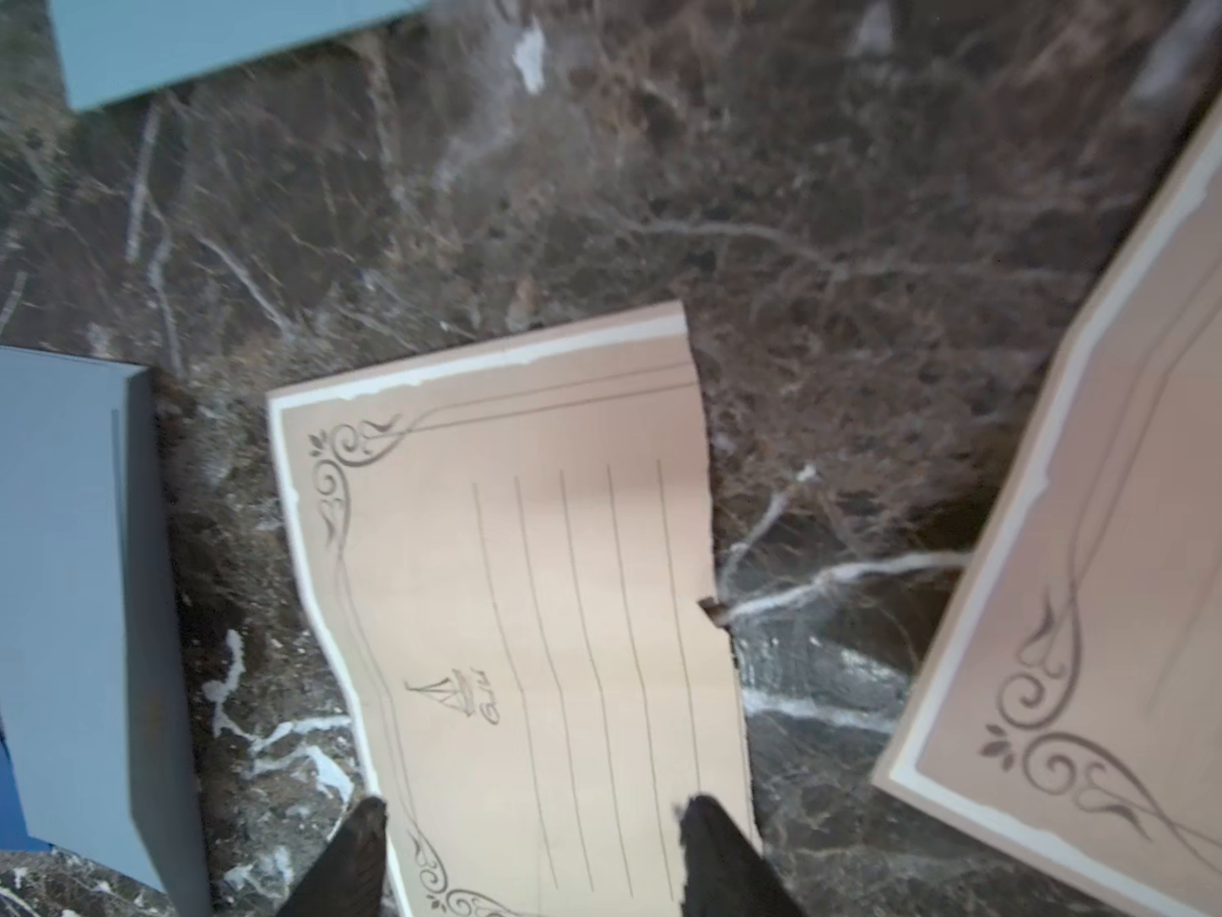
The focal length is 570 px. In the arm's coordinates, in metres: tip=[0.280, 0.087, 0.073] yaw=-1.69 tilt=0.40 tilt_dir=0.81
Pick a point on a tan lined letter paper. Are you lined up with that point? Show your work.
Tan lined letter paper: at (518, 632)
Where the gripper would land: (611, 654)
Error right in the picture ≈ -0.027 m
Error up in the picture ≈ 0.002 m
Picture right, in the arm's axes = (cos(yaw), sin(yaw)) = (cos(-1.69), sin(-1.69)) = (-0.119, -0.993)
Picture up, in the arm's axes = (-sin(yaw), cos(yaw)) = (0.993, -0.119)
Move = error right × picture right + error up × picture up = -0.027 × (-0.119, -0.993) + 0.002 × (0.993, -0.119) = (0.005, 0.027) m
Goal = tip + move = (0.280, 0.087) + (0.005, 0.027) = (0.285, 0.114) m
Distance to move = √(0.005² + 0.027²) = 0.027 m
Lined up (within 0.02 m)? 0.027 ≥ 0.02, so no
